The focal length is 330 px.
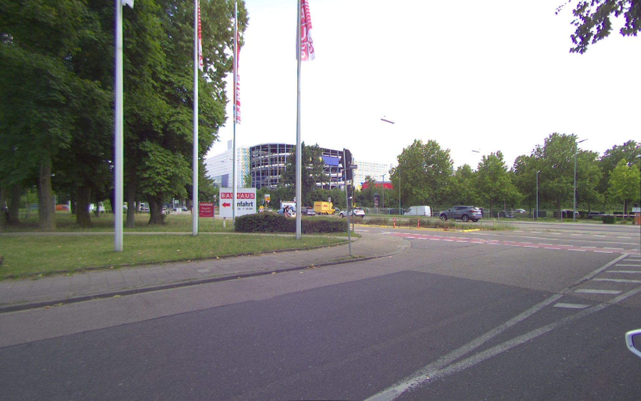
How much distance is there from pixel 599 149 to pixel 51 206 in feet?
318

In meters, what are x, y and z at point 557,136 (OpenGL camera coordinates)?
(49.19, 13.51, -69.12)

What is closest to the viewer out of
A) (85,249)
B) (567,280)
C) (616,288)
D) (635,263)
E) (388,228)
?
(616,288)

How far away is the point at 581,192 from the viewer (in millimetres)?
67891

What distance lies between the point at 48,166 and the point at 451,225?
22025 mm

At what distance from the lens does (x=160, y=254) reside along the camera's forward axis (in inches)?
346

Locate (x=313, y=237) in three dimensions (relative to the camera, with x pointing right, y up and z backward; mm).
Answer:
(-340, -1269, -12487)

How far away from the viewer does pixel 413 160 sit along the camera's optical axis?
67.8 metres

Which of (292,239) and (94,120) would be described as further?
(94,120)

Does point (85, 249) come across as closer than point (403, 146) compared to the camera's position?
Yes

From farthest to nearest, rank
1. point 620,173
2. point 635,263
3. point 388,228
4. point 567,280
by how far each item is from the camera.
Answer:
point 620,173 → point 388,228 → point 635,263 → point 567,280

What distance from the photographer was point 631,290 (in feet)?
18.6

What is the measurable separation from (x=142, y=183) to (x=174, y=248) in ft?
33.4

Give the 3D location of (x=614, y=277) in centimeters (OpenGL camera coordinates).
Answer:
(593, -146, -668)

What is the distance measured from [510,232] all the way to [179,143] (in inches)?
767

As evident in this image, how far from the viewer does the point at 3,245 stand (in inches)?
404

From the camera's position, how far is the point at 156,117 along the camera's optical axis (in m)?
16.8

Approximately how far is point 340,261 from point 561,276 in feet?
16.4

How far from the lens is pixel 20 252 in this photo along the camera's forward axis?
8.85 metres

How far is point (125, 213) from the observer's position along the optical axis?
1989cm

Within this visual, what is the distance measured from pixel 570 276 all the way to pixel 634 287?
1.01 meters

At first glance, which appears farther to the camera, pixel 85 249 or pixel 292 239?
pixel 292 239

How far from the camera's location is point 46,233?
13.2 metres
